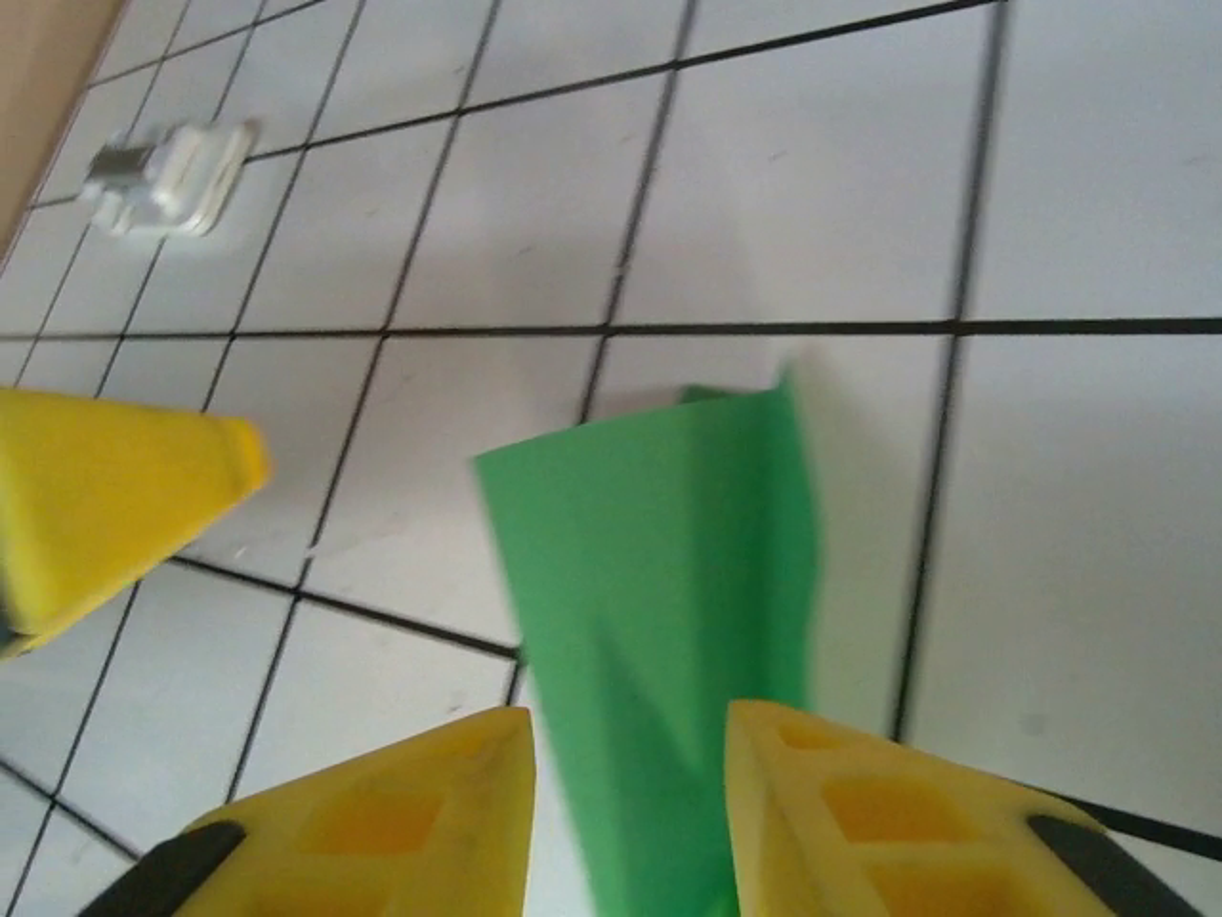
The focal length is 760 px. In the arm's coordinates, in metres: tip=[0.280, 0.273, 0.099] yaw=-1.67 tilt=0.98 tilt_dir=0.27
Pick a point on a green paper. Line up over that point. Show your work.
Green paper: pixel (655, 533)
Spot straight below the gripper: (820, 769)
Offset right in the image ~ -0.022 m
Offset up in the image ~ 0.049 m
Image right, in the arm's axes = (cos(yaw), sin(yaw)) = (cos(-1.67), sin(-1.67)) = (-0.099, -0.995)
Image up, in the arm's axes = (-sin(yaw), cos(yaw)) = (0.995, -0.099)
Move = offset right * image right + offset up * image up = -0.022 * (-0.099, -0.995) + 0.049 * (0.995, -0.099) = (0.051, 0.017) m
Target = tip + move = (0.280, 0.273) + (0.051, 0.017) = (0.331, 0.290) m
Distance to move = sqrt(0.051**2 + 0.017**2) = 0.054 m
Lined up before the move (within 0.02 m)? 0.054 >= 0.02, so no
